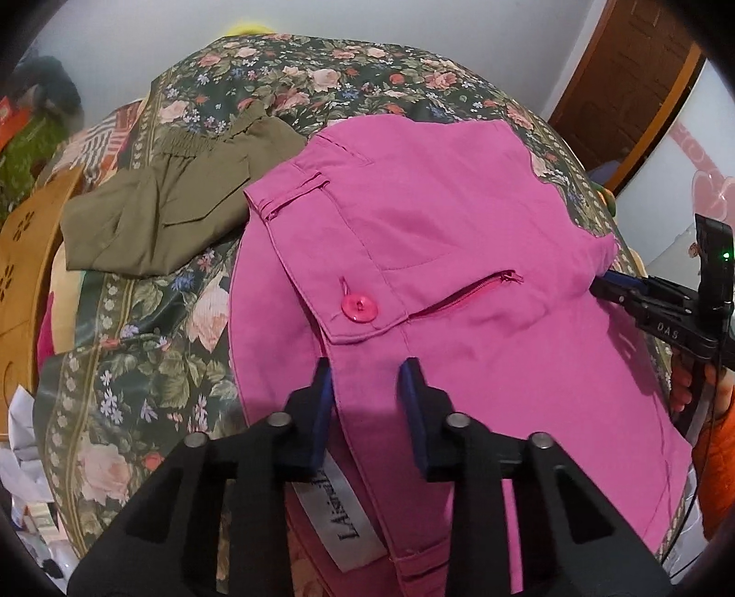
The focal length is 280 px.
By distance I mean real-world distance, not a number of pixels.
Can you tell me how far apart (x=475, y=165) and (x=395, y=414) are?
23.5 cm

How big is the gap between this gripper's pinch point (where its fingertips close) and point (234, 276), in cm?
8.3

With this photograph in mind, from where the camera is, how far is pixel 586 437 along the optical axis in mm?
128

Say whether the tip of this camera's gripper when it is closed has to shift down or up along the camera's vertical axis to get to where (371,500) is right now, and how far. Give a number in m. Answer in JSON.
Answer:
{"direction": "down", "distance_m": 0.042}

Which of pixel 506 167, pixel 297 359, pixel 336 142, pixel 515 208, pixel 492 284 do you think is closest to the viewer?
pixel 297 359

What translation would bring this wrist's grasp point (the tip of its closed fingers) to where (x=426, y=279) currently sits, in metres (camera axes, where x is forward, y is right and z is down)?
(0.015, 0.030, -0.043)

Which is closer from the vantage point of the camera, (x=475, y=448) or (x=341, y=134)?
(x=475, y=448)

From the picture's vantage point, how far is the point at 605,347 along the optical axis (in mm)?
173

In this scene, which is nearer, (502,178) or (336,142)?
(336,142)

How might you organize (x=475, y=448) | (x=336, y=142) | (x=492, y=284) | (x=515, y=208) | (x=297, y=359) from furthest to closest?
(x=515, y=208) → (x=336, y=142) → (x=492, y=284) → (x=297, y=359) → (x=475, y=448)

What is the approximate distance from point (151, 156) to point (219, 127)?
0.120 meters

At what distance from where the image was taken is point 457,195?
0.203 m

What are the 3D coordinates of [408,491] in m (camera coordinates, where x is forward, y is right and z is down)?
(0.088, 0.015, 0.074)

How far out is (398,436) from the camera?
0.099 meters

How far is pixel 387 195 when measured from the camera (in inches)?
6.69

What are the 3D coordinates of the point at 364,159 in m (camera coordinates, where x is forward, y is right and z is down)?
(0.187, -0.003, -0.099)

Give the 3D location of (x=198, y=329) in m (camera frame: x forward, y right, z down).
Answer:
(0.157, -0.110, 0.021)

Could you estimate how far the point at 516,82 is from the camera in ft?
4.432

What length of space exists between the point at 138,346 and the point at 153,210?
6.09 inches

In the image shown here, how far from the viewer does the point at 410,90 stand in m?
0.364

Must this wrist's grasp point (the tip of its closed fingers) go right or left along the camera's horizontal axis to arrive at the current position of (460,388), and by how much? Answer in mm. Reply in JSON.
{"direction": "right", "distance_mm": 45}

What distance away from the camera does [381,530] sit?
0.263ft

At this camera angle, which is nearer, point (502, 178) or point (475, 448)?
point (475, 448)

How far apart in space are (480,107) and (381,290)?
1.216 feet

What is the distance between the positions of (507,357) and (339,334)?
0.326ft

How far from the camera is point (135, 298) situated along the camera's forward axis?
0.203 metres

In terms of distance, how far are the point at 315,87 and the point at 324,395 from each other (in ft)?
1.511
